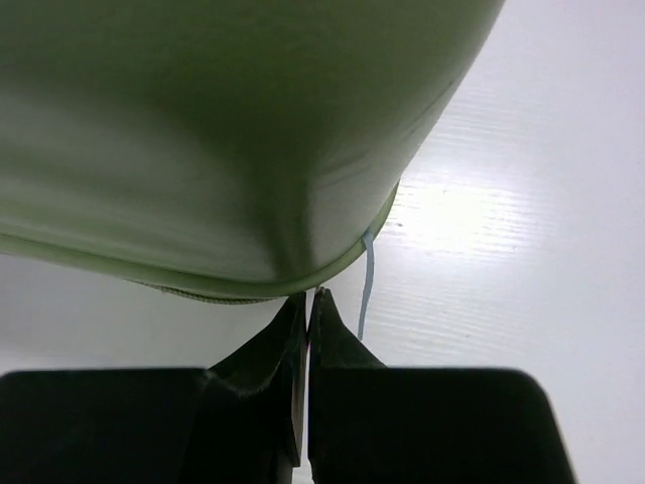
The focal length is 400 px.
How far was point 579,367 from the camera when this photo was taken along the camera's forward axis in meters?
0.251

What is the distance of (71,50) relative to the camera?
0.073 meters

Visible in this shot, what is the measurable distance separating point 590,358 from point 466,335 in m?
0.079

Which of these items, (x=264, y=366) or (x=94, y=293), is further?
(x=94, y=293)

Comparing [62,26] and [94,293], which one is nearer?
[62,26]

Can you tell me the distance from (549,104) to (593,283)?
0.127 metres

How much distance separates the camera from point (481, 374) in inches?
1.31

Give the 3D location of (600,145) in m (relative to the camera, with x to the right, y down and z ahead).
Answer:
(0.190, -0.068, 0.271)

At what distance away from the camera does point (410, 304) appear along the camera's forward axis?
0.859 feet

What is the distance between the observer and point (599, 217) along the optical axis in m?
0.264

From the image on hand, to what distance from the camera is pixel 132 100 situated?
0.079m

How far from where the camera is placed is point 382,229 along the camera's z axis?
10.66 inches

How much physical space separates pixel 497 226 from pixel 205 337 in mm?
209

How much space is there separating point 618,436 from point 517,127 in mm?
208

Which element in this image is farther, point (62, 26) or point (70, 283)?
point (70, 283)

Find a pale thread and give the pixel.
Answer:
(367, 282)

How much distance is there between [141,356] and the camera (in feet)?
0.868

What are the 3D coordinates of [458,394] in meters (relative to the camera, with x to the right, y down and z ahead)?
(0.011, 0.012, 0.032)
